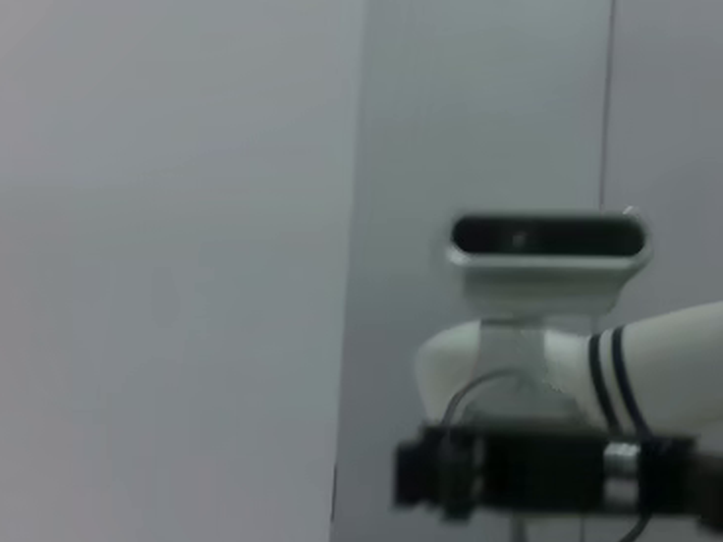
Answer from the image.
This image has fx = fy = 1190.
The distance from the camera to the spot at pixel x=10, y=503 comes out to 0.845 meters.
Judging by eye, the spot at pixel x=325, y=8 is 0.844 meters from the camera.
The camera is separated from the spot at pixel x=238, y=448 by 0.851 meters.
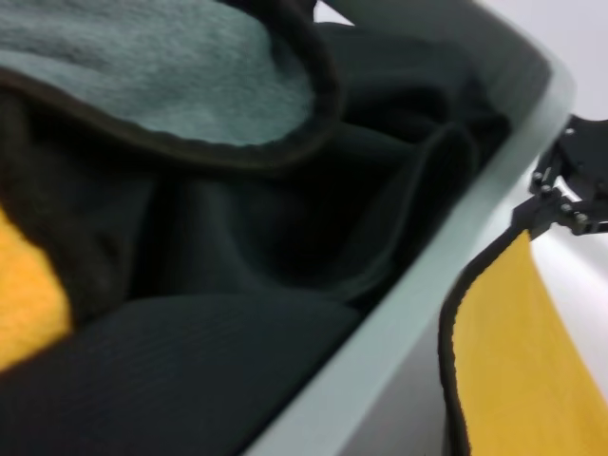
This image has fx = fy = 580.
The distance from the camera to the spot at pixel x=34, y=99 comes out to 0.111 meters.
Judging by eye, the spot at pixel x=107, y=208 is 0.120 meters from the camera.
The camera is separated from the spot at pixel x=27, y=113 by 0.110 meters.
